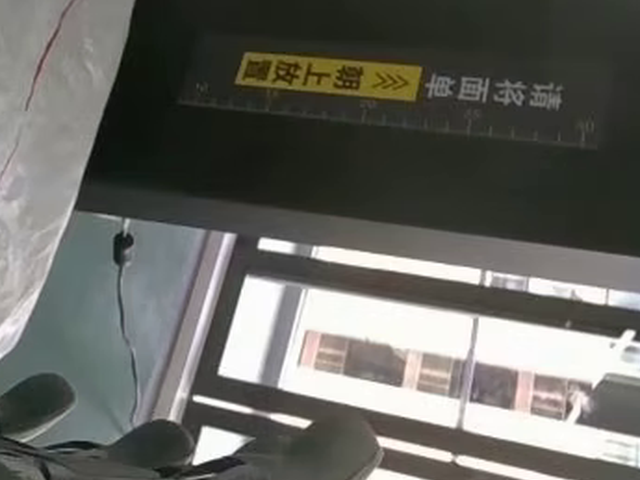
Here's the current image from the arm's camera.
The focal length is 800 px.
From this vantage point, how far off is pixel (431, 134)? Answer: 39.6 centimeters.
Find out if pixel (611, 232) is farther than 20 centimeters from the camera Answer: Yes.
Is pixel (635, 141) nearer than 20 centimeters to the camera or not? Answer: No.
